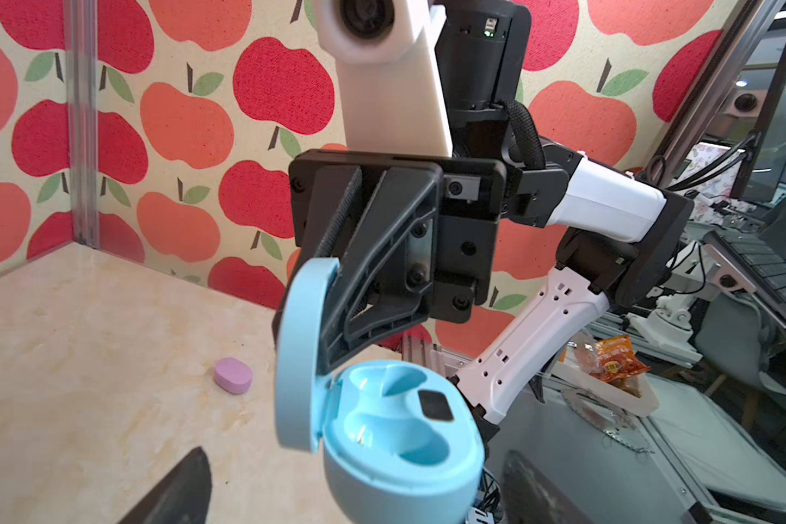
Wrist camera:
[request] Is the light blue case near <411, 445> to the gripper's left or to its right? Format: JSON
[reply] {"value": "right"}
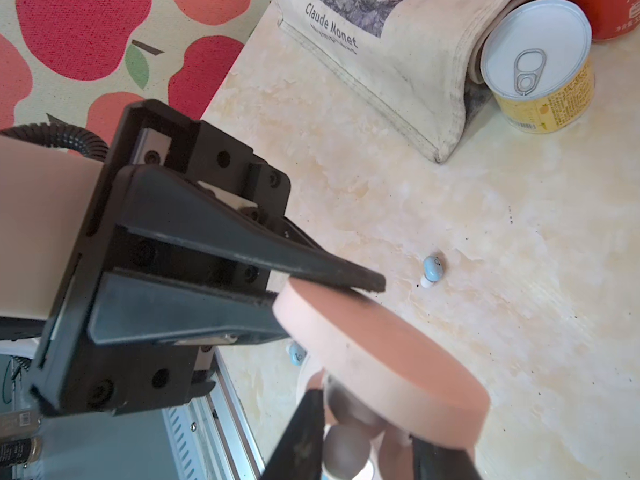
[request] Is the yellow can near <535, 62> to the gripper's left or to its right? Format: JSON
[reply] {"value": "right"}
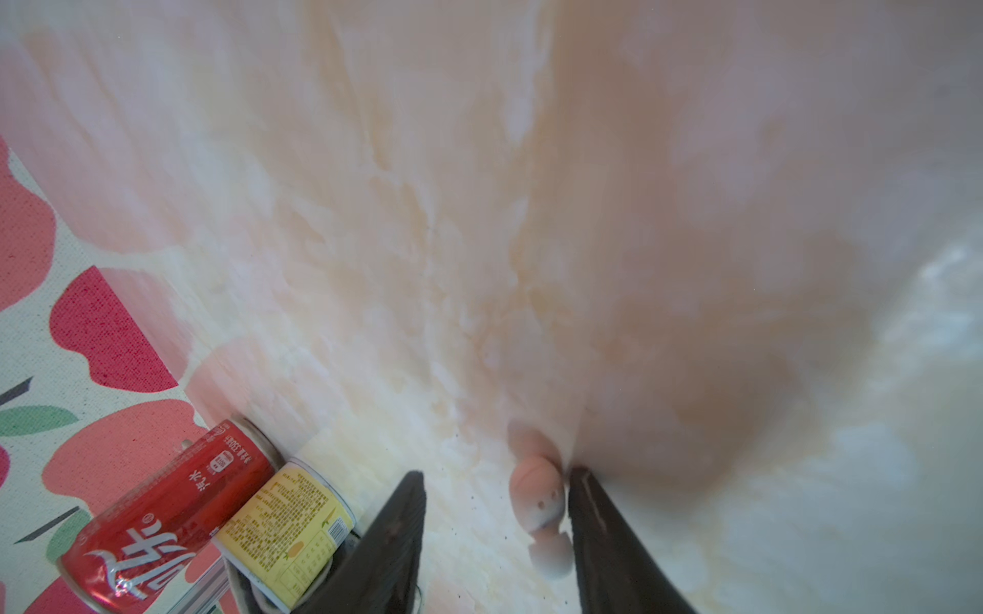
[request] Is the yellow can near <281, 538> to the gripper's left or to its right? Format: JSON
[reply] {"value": "left"}
